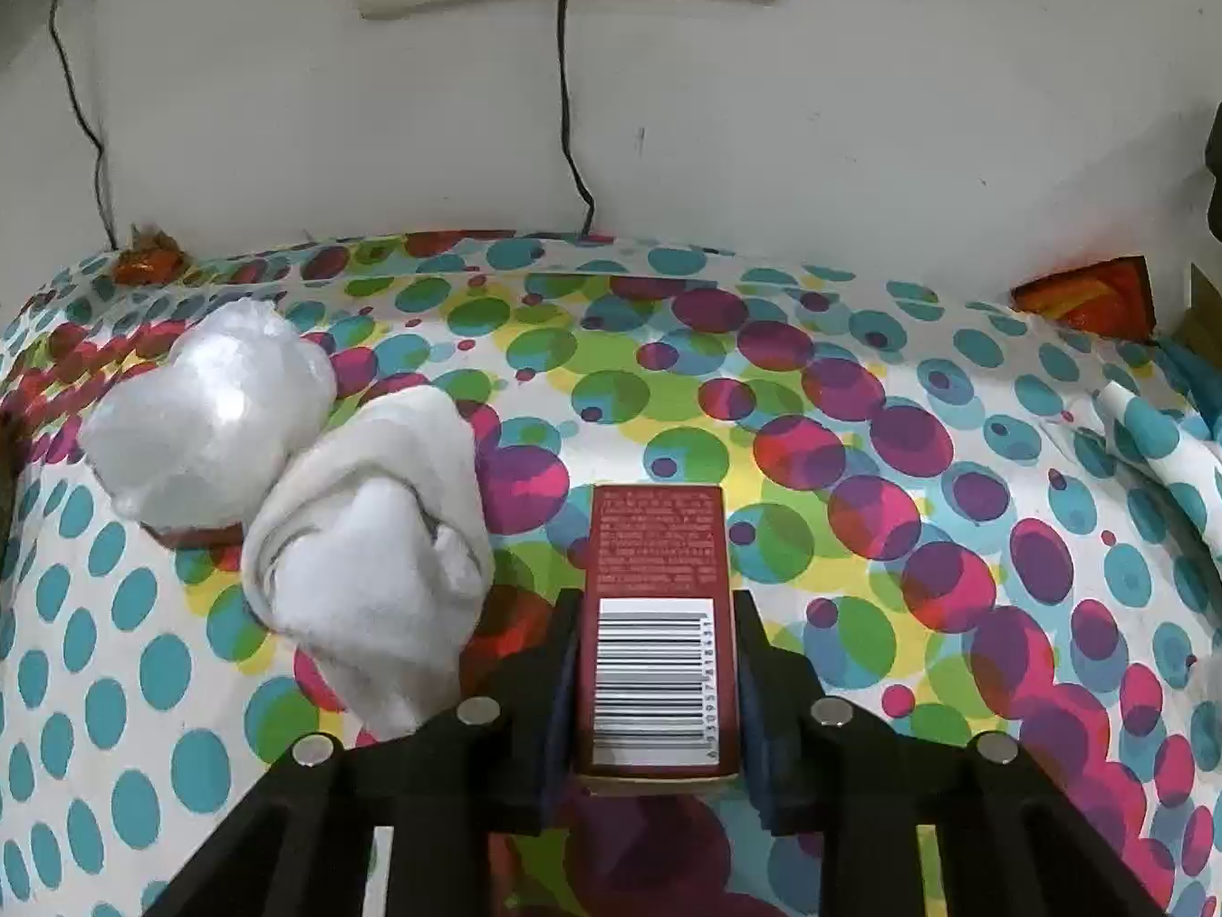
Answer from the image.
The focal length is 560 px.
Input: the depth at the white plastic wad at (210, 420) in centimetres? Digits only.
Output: 8.8
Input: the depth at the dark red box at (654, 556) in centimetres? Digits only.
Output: 10.7
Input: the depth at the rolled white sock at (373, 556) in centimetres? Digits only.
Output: 8.8
